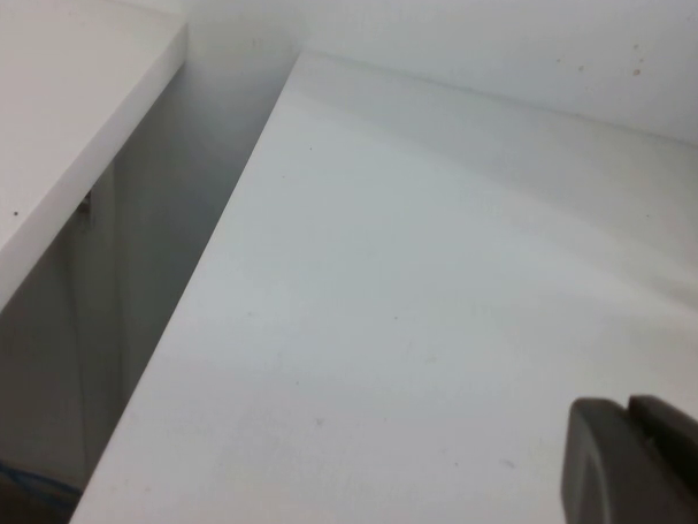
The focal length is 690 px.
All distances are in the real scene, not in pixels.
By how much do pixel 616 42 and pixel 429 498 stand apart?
1.419 ft

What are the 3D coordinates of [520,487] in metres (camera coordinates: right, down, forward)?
(0.071, 0.094, 0.290)

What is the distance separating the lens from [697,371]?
37.2 centimetres

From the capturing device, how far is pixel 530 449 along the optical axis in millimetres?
307

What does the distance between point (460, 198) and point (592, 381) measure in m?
0.158

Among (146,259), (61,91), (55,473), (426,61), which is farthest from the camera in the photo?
(55,473)

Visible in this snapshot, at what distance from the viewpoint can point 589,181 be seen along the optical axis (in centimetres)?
51.5

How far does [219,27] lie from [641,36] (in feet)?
1.125

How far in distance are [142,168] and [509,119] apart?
0.358 meters

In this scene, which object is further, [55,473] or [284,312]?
[55,473]

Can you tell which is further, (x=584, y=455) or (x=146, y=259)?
(x=146, y=259)

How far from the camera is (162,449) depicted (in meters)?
0.266

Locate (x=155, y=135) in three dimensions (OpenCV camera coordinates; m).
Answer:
(-0.184, -0.121, 0.666)

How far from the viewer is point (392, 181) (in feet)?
1.509

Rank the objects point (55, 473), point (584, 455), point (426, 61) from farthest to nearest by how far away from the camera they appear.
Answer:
point (55, 473), point (426, 61), point (584, 455)

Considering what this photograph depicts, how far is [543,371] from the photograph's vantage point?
0.348 meters

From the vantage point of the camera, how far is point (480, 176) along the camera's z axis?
0.488 meters

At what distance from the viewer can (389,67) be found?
59.6 centimetres

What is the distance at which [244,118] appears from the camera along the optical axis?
643mm

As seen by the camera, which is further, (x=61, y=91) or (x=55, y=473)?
(x=55, y=473)

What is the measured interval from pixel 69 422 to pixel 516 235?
2.280 ft

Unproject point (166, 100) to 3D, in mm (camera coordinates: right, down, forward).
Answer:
(-167, -148, 642)

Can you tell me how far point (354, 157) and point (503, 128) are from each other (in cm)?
14.7
